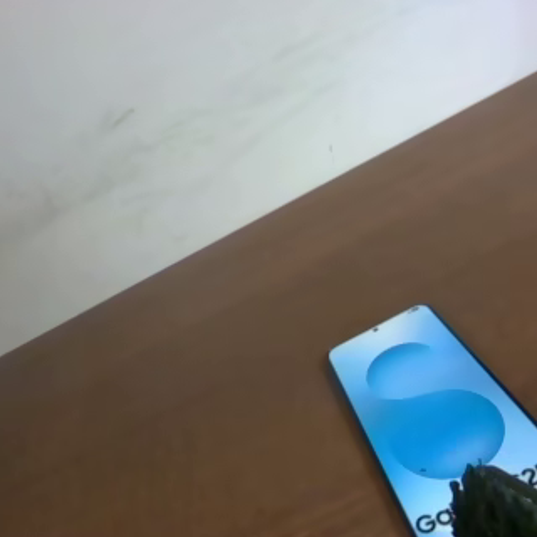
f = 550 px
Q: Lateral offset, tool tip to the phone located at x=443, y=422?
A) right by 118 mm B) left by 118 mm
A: A) right by 118 mm
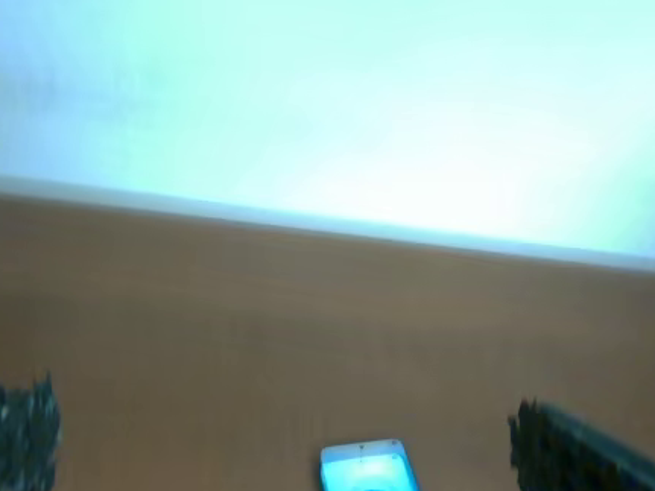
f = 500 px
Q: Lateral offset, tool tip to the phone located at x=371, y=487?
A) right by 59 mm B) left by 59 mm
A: A) right by 59 mm
